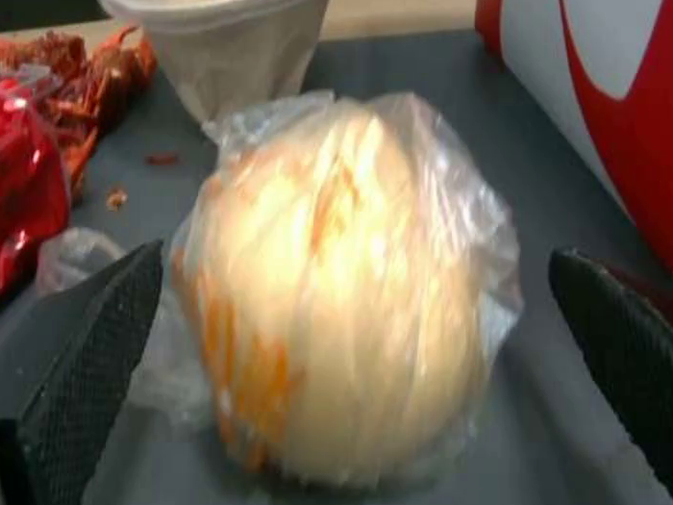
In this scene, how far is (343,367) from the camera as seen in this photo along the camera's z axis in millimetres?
94

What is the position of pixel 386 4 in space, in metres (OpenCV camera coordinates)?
(0.051, -0.190, 0.471)

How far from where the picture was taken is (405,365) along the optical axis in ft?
0.313

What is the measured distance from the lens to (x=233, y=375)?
0.102 m

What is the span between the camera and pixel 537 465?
0.115 meters

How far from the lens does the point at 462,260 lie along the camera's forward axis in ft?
0.339

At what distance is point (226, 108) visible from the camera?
246mm

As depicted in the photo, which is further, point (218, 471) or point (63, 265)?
point (63, 265)

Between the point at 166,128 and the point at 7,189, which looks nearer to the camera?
the point at 7,189

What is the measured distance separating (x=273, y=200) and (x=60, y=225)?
0.122m

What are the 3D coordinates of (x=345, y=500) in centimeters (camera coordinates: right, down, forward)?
(0.2, 4.4, 11.1)

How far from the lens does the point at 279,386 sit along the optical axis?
9.7 centimetres

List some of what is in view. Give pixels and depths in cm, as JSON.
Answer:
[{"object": "bun", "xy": [343, 293], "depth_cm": 9.5}, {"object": "beige bowl", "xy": [237, 13], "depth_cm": 19.2}]

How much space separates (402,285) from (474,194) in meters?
0.027

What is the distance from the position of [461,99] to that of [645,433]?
0.208 metres

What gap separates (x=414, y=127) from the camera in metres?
0.109

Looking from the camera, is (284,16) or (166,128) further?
(166,128)

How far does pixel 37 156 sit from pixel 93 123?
10.5 cm
